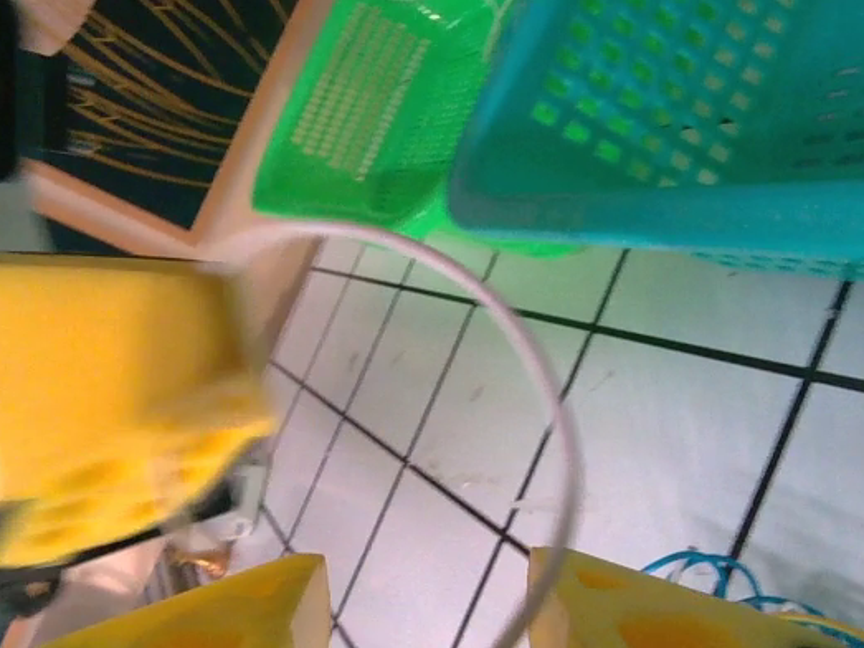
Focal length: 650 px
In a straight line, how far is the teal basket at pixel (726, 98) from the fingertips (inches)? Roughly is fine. About 9 inches.
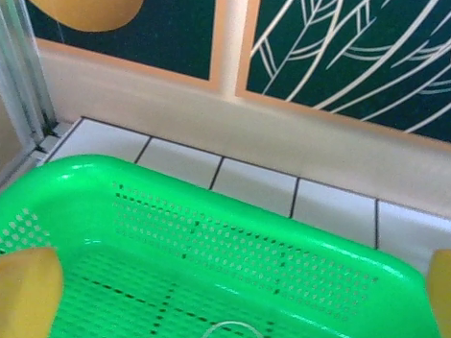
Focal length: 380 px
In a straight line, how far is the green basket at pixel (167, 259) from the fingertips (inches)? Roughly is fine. About 12 inches.
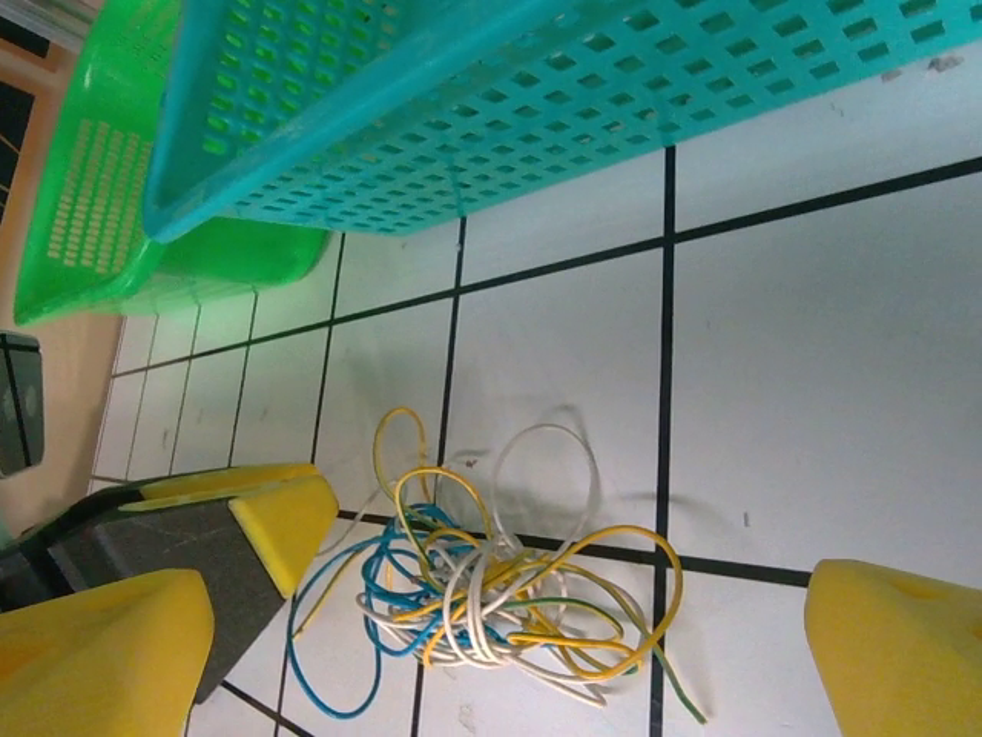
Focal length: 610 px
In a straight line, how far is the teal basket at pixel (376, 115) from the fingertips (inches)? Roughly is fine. About 4 inches.
